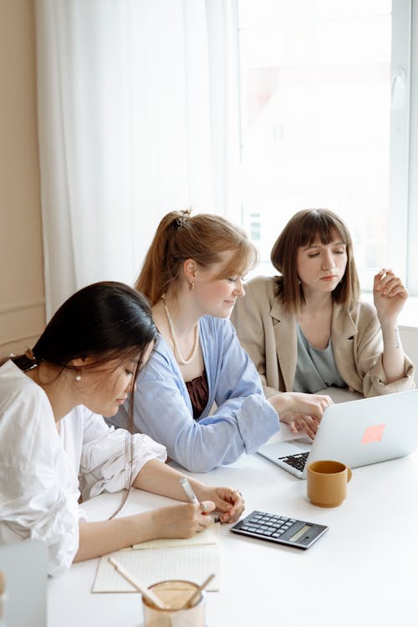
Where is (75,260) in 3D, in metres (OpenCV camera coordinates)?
(-0.56, -0.22, 3.17)

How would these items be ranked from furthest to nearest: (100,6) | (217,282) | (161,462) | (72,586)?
1. (100,6)
2. (217,282)
3. (161,462)
4. (72,586)

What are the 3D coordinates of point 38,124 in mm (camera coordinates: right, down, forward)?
(-715, -792, 3180)

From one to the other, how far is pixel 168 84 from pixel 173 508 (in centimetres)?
206

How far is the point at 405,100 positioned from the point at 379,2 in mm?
389

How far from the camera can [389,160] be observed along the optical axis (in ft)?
9.92

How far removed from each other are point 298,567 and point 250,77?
2.51m

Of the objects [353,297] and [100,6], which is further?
[100,6]

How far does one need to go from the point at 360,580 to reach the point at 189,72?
7.44 ft

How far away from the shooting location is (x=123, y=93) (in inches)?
119

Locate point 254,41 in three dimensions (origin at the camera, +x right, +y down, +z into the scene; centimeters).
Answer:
(19, -115, 322)

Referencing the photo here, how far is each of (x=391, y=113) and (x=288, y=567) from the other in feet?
7.22

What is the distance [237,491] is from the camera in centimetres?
146

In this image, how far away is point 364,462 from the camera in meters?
1.63

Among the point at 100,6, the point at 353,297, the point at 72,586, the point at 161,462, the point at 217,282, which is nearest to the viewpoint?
the point at 72,586

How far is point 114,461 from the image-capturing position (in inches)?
61.6

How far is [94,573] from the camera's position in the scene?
3.93 feet

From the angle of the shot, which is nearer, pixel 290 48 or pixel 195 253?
pixel 195 253

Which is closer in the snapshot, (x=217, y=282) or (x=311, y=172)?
(x=217, y=282)

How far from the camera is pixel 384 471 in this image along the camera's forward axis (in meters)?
1.61

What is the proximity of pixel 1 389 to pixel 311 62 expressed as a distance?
2.29 metres

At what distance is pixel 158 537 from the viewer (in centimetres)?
131

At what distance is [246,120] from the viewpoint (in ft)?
10.9
